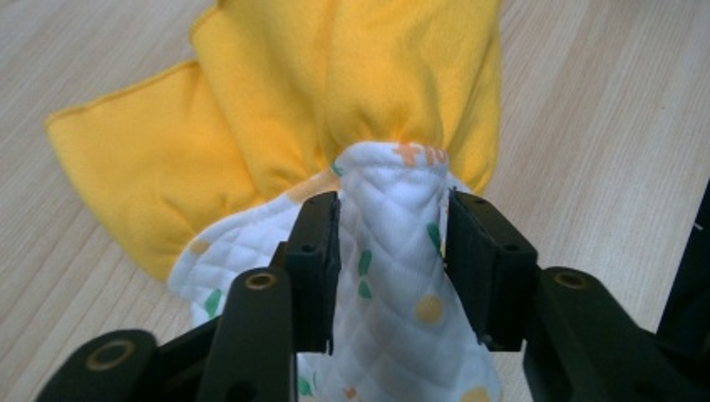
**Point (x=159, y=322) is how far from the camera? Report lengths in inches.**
Around 6.3 in.

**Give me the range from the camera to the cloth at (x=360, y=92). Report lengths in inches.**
Around 3.6 in.

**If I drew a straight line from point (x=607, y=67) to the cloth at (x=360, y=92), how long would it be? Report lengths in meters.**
Around 0.163 m.

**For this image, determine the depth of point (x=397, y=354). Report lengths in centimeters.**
Around 7.9 cm.

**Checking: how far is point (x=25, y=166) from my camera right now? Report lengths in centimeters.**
Around 17.4 cm.

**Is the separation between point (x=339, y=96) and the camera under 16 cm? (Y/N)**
Y.

